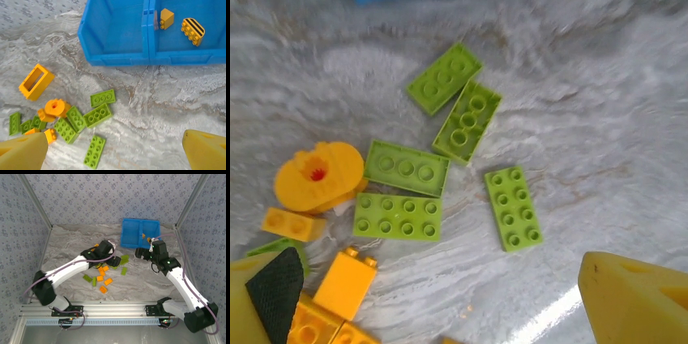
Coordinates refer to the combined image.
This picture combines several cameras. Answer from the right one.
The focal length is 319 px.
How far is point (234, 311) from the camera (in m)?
0.066
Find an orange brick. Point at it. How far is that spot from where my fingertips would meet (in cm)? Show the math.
Where the fingertips would meet: pixel (436, 269), depth ≈ 9.3 cm
Orange brick: pixel (346, 281), depth ≈ 22.6 cm
Forward = object depth - fingertip depth = 22.6 - 9.3 = 13.3 cm
Right of the fingertips ≈ -6.3 cm
Down from the fingertips ≈ 5.9 cm
Straight-line distance = √(forward² + right² + down²) = √(13.3² + (-6.3)² + 5.9²) = 15.9 cm
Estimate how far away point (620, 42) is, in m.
0.304
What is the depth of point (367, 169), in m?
0.250
